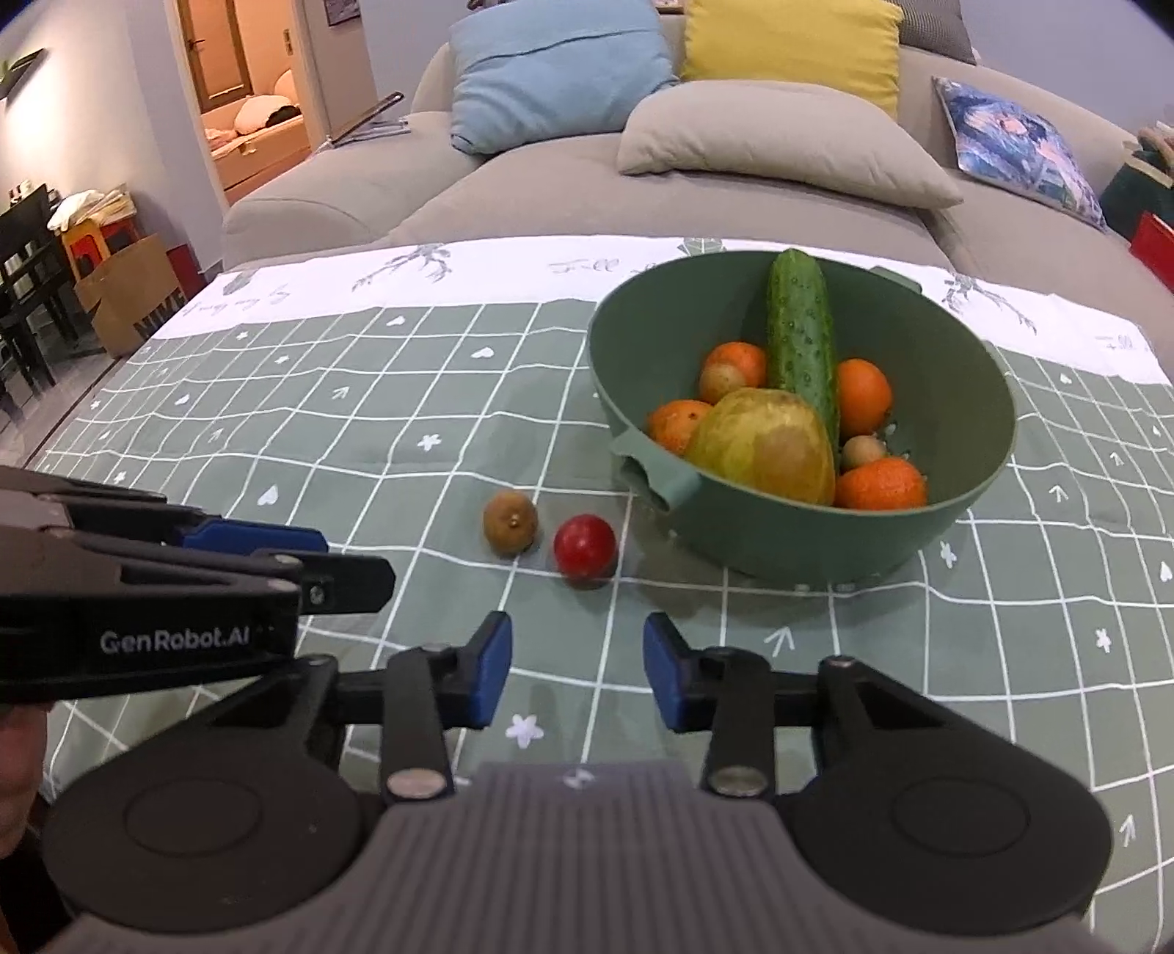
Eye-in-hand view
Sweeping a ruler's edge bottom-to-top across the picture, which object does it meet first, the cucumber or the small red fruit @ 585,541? The small red fruit.
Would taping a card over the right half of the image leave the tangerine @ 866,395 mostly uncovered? No.
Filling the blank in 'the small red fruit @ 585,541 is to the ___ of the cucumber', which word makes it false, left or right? Right.
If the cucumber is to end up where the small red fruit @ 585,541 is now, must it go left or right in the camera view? Left.
